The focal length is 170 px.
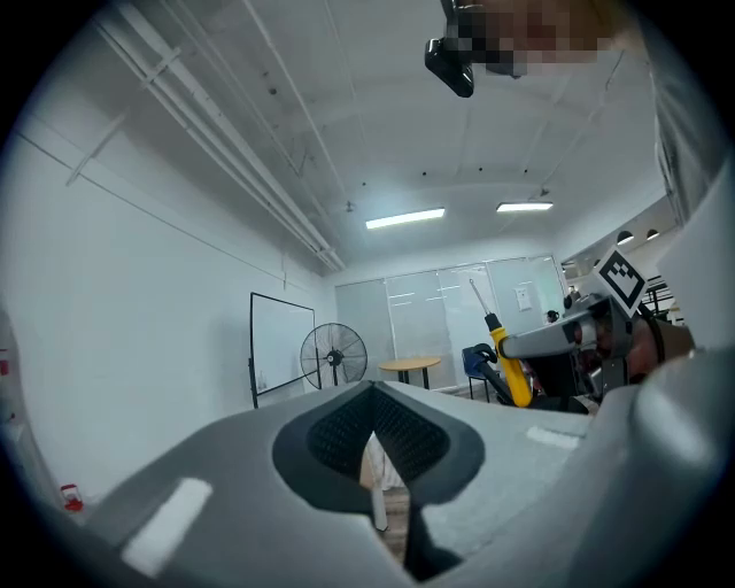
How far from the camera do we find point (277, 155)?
6.064 ft

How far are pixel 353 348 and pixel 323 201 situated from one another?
260.8 centimetres

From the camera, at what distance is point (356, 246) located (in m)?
3.623

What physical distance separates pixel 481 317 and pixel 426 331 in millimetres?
1077

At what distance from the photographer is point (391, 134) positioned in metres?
1.821

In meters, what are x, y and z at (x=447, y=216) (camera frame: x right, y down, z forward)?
(1.665, -1.668, 3.283)

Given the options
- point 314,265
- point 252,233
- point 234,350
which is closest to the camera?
point 234,350

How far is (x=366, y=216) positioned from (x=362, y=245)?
63.1 centimetres

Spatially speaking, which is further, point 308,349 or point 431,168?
point 431,168

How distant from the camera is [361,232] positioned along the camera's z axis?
141.77 inches

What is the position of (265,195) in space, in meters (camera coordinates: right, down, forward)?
(-1.038, -1.015, 1.471)

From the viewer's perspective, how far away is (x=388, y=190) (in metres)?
2.749

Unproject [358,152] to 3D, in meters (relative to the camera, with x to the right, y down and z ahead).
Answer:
(-0.131, -2.047, 2.056)

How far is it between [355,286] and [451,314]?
192.0 centimetres

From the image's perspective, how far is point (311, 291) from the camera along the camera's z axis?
3.103m

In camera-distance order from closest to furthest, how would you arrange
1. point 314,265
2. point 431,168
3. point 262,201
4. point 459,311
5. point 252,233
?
1. point 262,201
2. point 252,233
3. point 431,168
4. point 459,311
5. point 314,265

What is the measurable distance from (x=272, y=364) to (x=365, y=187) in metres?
2.896

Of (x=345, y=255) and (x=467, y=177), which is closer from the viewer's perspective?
(x=467, y=177)

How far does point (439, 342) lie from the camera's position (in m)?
2.929

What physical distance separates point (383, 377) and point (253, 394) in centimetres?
233.4

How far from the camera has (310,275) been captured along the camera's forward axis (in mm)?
3161

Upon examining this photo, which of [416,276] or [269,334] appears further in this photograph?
[416,276]

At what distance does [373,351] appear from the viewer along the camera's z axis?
3.128 metres
